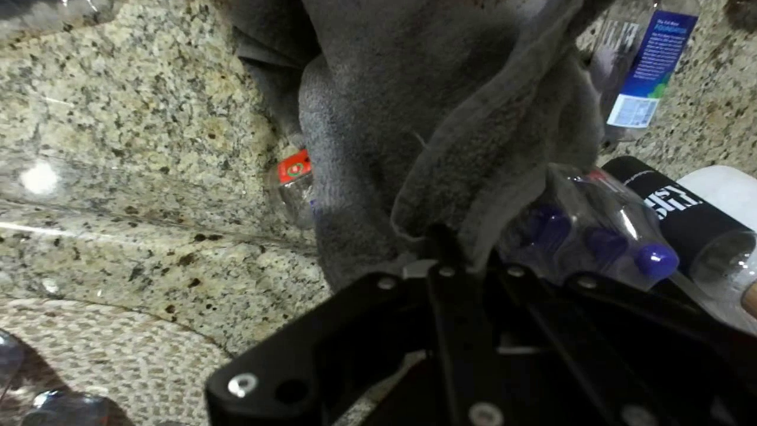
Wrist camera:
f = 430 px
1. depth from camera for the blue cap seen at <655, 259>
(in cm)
37.6 centimeters.
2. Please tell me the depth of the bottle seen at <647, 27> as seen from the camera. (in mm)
382 millimeters.
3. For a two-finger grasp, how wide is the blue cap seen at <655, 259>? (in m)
0.035 meters.
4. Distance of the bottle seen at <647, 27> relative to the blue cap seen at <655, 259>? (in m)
0.204 meters.
